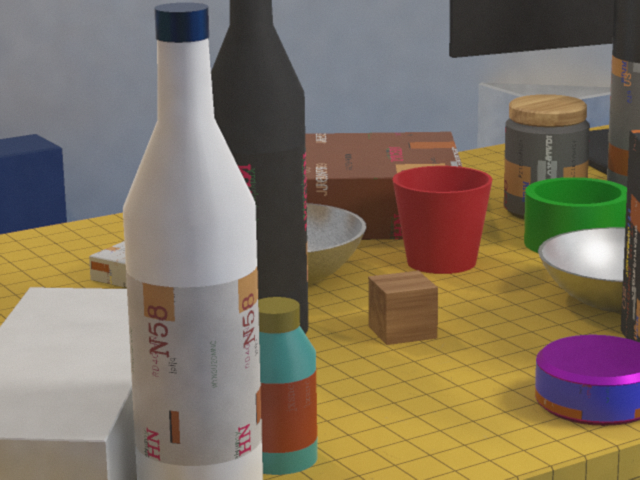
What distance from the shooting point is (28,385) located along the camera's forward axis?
102.5 cm

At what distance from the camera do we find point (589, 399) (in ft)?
3.601

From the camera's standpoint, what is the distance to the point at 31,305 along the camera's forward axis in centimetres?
116.2

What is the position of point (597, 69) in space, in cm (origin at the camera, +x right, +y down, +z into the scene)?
(58.3, -35.8, 349.2)

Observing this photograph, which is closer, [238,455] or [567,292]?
[238,455]

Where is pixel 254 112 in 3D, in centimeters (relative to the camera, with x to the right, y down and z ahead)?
(-4.7, -9.2, 119.4)

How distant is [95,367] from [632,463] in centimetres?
35.3

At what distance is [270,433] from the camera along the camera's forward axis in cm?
103.4

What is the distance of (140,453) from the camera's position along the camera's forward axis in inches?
38.72

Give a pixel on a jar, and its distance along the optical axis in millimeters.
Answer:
(543, 144), 1507 millimeters

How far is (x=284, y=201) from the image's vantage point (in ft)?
4.009

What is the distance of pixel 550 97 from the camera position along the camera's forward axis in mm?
1554

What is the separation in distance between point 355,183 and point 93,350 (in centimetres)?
45.2

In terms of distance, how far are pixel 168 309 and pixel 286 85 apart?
1.027 ft

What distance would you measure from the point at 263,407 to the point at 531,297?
0.380 metres

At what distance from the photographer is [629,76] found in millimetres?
1466

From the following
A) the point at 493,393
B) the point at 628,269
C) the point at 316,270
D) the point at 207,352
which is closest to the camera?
the point at 207,352

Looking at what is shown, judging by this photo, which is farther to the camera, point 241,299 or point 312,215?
point 312,215
